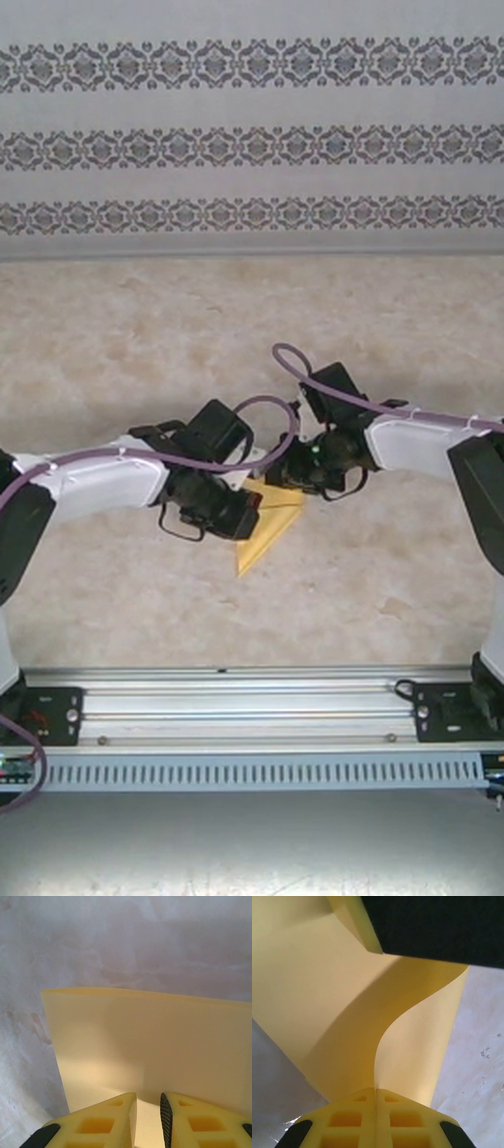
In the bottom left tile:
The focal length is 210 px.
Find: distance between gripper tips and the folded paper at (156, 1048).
27 millimeters.

